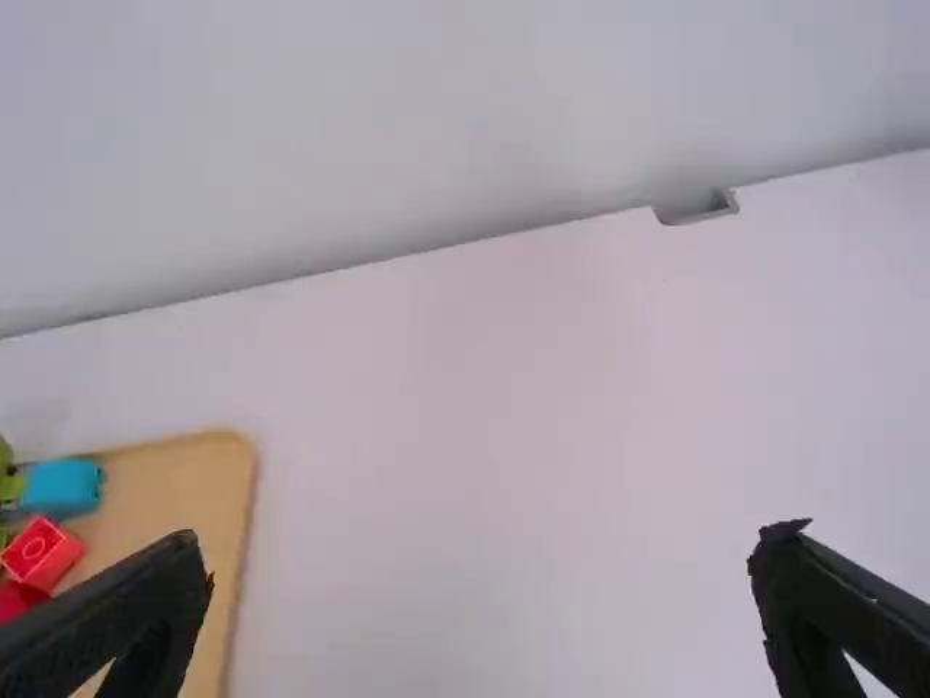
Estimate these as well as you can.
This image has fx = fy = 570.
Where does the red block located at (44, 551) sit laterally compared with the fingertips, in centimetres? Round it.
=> 27 cm to the left
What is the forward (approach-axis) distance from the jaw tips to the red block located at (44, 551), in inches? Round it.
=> about 7 in
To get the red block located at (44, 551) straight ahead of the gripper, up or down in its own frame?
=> down
